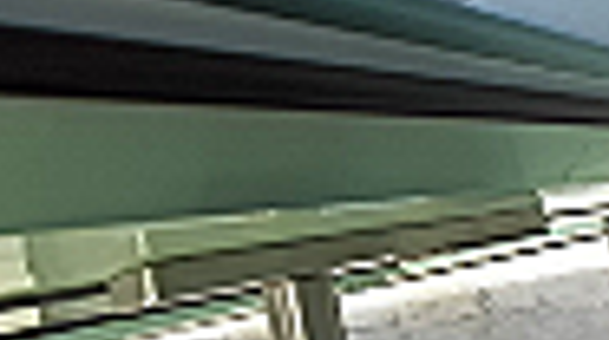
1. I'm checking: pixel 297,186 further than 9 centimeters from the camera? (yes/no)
yes
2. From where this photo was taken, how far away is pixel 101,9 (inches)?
about 4.0 inches
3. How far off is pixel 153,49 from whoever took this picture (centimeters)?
about 10.5 centimeters
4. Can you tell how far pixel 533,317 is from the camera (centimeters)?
about 131.6 centimeters
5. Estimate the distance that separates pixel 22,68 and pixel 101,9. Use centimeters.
about 1.6 centimeters
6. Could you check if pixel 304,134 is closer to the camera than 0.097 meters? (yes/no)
no
